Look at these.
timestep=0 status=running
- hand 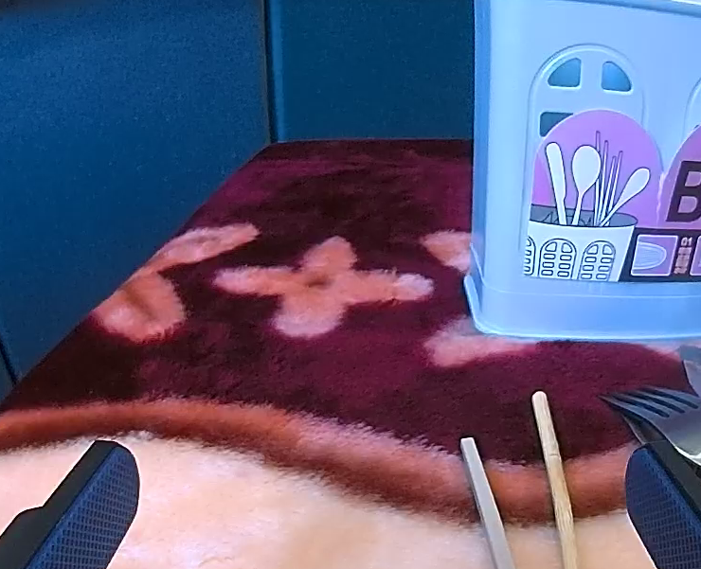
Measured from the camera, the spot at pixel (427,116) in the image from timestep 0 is 881 millimetres away.
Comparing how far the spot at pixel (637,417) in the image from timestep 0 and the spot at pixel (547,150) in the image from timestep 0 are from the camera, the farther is the spot at pixel (547,150) in the image from timestep 0.
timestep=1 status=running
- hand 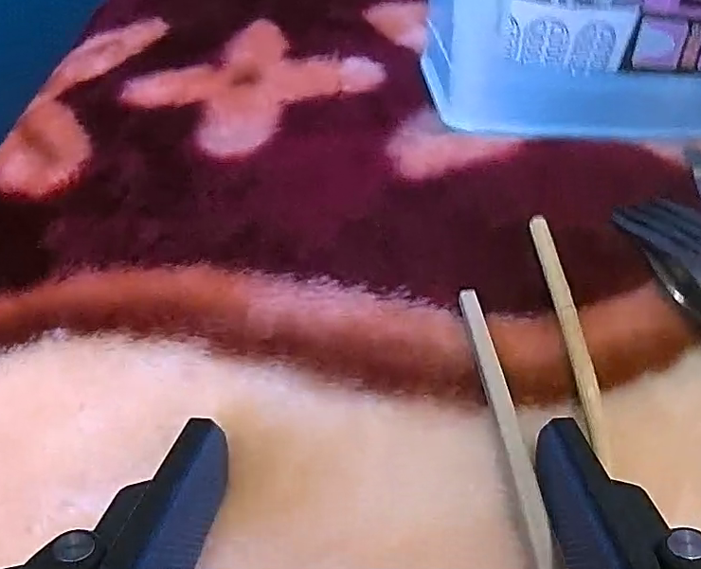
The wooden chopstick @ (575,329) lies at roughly 129 millimetres from the camera.
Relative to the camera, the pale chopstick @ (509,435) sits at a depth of 118 millimetres.
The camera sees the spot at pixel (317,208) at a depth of 164 millimetres.
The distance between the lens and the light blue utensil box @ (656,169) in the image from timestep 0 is 192 millimetres.
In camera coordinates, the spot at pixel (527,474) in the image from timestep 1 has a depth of 113 millimetres.
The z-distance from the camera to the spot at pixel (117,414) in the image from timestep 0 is 185 millimetres.
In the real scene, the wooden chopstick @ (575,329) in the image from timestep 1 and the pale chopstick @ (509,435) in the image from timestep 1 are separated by 31 millimetres, point to point.
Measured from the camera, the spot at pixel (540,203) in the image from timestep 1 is 163 millimetres away.
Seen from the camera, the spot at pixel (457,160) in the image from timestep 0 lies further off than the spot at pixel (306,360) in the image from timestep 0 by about 226 millimetres.
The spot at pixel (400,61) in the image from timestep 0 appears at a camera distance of 795 millimetres.
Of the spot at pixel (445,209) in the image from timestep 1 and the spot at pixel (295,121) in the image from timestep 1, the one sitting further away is the spot at pixel (295,121) in the image from timestep 1.
